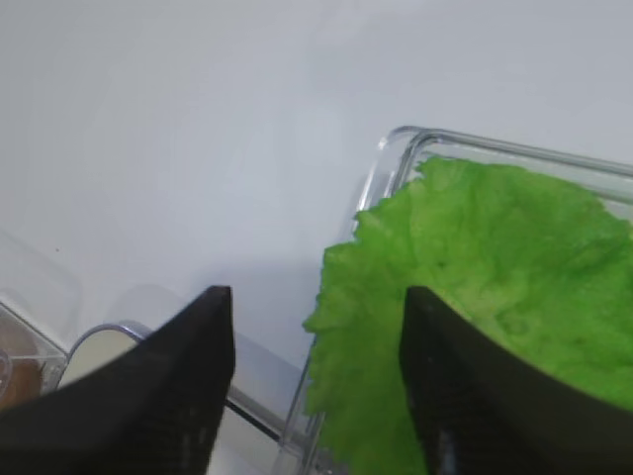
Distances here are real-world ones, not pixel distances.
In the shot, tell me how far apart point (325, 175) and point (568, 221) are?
0.402 ft

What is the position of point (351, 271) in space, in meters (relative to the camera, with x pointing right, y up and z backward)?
(0.010, -0.015, -0.148)

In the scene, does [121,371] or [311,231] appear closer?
[121,371]

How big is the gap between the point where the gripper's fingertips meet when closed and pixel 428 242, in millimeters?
52

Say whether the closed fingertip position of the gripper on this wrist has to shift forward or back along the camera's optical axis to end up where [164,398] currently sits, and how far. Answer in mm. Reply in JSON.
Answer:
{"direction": "back", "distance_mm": 49}

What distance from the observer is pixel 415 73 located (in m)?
0.239

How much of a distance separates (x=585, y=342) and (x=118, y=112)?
0.291m

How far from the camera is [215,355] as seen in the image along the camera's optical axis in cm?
10.4

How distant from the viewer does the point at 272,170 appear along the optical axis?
26.2 centimetres

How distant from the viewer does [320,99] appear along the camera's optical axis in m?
0.258

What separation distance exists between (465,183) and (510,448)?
0.348 feet

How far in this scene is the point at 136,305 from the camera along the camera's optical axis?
0.918 feet

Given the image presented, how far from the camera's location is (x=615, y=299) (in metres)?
0.155

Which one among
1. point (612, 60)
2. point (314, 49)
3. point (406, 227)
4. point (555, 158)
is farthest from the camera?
point (314, 49)

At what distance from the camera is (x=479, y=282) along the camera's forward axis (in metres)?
0.162

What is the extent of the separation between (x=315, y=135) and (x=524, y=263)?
5.21 inches

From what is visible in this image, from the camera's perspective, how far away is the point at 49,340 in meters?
0.297

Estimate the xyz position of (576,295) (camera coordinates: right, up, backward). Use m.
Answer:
(0.083, -0.024, -0.158)

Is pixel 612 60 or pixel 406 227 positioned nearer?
pixel 406 227

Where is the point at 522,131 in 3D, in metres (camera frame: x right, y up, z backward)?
(0.089, 0.040, -0.213)

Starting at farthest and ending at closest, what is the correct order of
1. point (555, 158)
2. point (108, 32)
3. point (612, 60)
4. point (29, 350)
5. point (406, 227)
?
point (108, 32) → point (29, 350) → point (612, 60) → point (555, 158) → point (406, 227)

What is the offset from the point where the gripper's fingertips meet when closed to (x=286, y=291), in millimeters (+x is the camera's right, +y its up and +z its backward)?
(-16, -10, -122)

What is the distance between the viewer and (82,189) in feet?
1.037

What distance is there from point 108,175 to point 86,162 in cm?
2.3

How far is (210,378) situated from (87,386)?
32mm

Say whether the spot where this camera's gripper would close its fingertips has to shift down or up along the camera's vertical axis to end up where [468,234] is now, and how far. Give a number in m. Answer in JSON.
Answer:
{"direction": "up", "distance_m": 0.021}

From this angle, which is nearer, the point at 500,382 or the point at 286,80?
the point at 500,382
